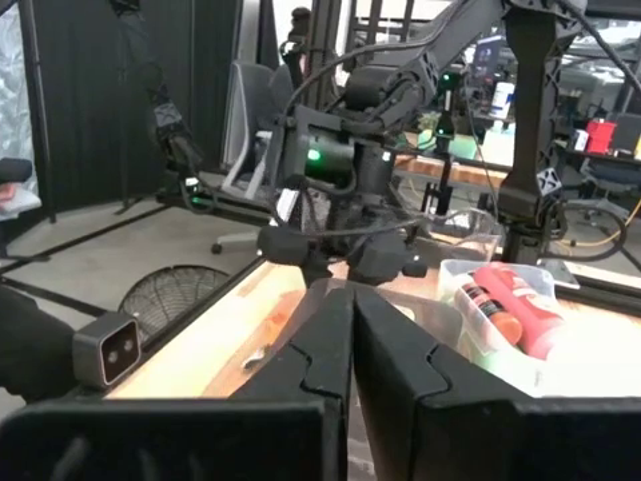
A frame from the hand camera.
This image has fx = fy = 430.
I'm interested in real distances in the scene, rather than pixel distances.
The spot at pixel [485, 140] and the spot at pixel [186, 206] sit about one hundred fifty-two centimetres from each other.
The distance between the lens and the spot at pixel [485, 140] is one hundred ninety-two centimetres.
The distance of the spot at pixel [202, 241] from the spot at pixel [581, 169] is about three hundred twenty-two centimetres.
